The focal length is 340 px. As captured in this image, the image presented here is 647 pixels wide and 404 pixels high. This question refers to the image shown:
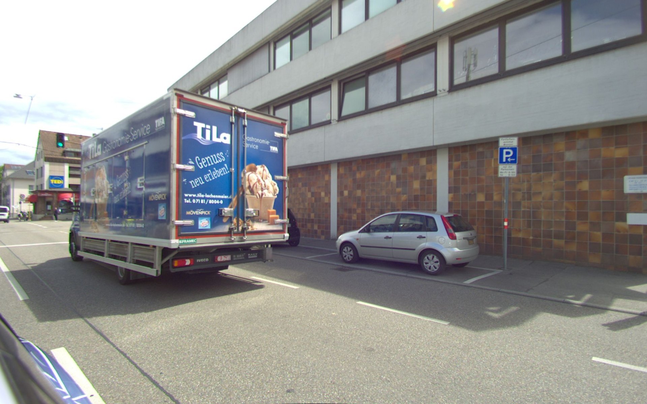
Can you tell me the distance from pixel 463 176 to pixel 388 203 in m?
3.05

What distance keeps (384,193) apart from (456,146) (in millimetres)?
3207

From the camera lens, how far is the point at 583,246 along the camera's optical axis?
8.35m

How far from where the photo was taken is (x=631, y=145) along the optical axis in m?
7.74

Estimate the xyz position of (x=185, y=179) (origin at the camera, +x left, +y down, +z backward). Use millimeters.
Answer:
(1858, -282, -4688)

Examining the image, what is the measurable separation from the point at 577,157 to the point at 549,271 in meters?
2.97

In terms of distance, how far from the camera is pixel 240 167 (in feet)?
16.1

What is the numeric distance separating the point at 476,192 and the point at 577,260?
3064 mm

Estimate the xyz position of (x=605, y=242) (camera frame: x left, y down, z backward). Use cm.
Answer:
(-687, 98, -806)

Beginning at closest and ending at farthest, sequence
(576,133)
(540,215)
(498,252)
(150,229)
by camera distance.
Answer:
(150,229) < (576,133) < (540,215) < (498,252)

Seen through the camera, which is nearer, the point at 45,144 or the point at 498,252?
the point at 498,252

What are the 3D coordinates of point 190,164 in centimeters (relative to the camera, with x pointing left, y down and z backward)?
(174, -49, -458)

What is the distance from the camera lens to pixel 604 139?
8093 millimetres

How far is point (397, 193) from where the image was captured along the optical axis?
12.6 meters

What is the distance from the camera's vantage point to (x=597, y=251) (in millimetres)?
8185

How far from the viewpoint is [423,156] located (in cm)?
1178

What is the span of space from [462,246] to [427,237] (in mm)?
764

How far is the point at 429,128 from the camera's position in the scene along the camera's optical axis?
35.9 feet

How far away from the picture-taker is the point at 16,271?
820cm

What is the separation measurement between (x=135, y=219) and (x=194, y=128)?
8.04ft

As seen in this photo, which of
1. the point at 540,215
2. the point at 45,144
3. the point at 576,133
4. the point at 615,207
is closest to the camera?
the point at 615,207

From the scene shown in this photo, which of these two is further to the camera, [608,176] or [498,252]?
[498,252]

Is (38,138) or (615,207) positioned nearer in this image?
(615,207)
